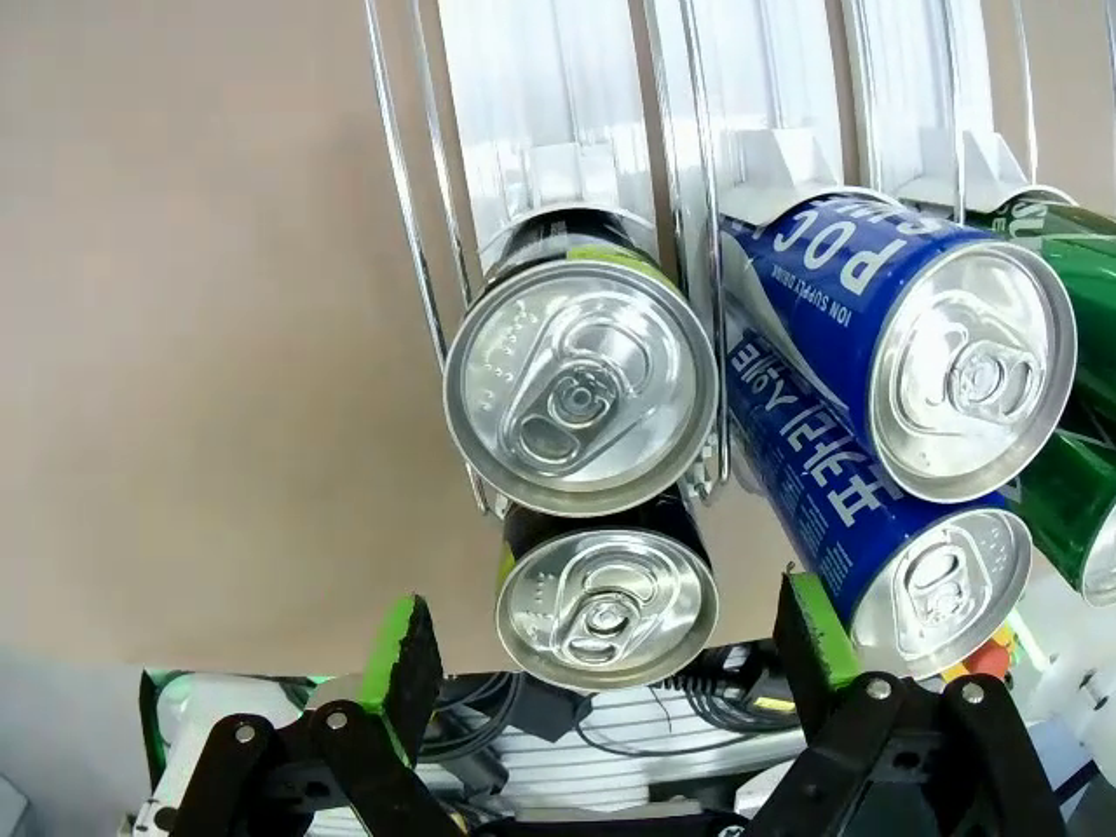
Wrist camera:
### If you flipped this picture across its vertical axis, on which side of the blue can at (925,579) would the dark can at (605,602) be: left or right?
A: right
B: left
A

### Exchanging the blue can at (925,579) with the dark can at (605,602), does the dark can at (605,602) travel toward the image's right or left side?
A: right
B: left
A

